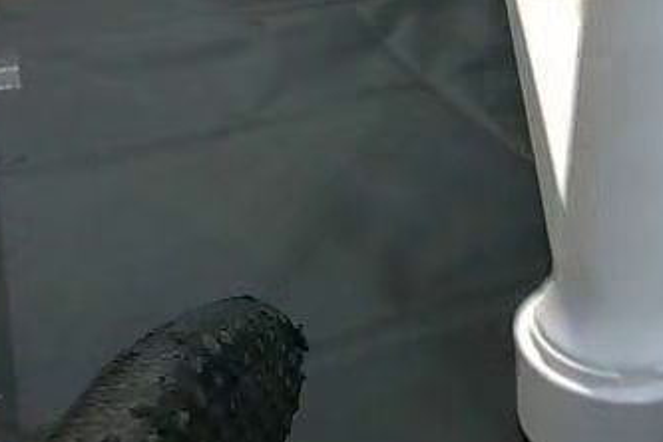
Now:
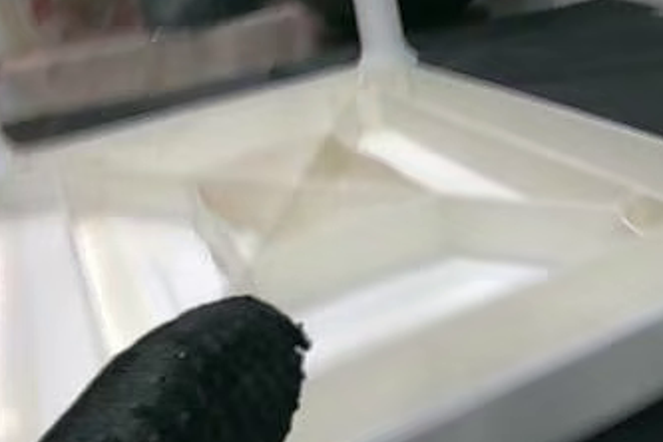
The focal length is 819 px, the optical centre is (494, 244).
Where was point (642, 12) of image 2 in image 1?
out of view
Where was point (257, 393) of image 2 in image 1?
on the gripper
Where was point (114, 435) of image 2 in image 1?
on the gripper
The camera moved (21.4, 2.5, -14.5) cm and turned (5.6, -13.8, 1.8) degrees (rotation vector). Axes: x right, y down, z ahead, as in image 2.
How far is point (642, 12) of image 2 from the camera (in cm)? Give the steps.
Same point in image 1: out of view, so can't triangulate
Estimated depth ≈ 92.6 cm
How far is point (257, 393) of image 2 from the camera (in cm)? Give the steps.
Same point in image 1: it moves with the camera, so can't triangulate
Estimated depth ≈ 8.8 cm
